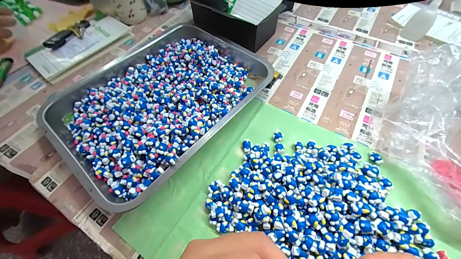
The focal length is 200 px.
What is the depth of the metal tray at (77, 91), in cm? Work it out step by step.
Opposite edges: (90, 196), (263, 57)
Real span: about 40.7 cm
Span in pixels = sqrt((263 - 90)^2 + (196 - 57)^2) = 222 px
Depth = focal length * real span / span in pixels = 200 * 40.7 / 222 = 36.7 cm
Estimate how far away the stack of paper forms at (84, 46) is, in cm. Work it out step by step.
Opposite edges: (37, 71), (127, 25)
Real span: about 21.3 cm
Span in pixels = sqrt((127 - 37)^2 + (71 - 25)^2) = 101 px
Depth = focal length * real span / span in pixels = 200 * 21.3 / 101 = 42.2 cm
